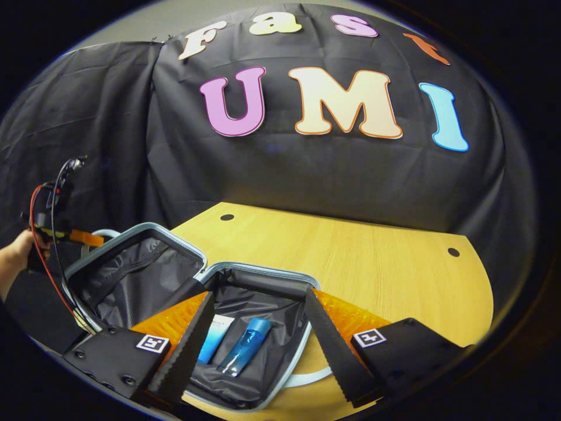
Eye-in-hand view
**Question:** In the actual world, the spot at pixel (344, 292) is how far from the spot at pixel (283, 90), in meters? No need to be exact. Reply in plain English.
**Answer:** Best guess: 0.74 metres.

**Question:** From where this photo was taken, how far away is the spot at pixel (385, 272), in meters? No need to be exact. Reply in plain English.
**Answer:** Somewhere near 0.44 metres.

**Question:** Which is the more distant of the spot at pixel (149, 200) and the spot at pixel (344, 292)? Reply in plain English.
**Answer:** The spot at pixel (149, 200) is further away.

**Question:** Estimate the distance from the camera to the spot at pixel (162, 137). Use meters. No need to be exact. Reply in plain English.
**Answer:** It's about 0.77 metres away.

**Question:** By how much does the camera's distance to the spot at pixel (283, 90) exceed its distance to the spot at pixel (246, 268), in meters? No need to be exact. Reply in plain English.
**Answer:** I'd say 0.19 metres.

